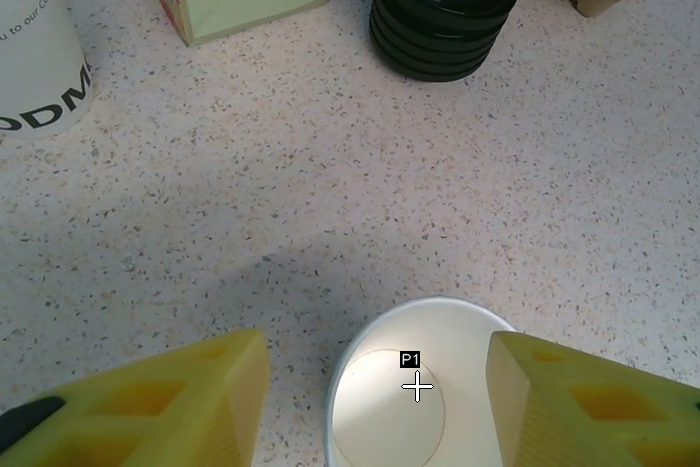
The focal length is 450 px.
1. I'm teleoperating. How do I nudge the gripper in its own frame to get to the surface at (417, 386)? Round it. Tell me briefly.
2 cm right, 14 cm down and 10 cm forward in the hand's frame.
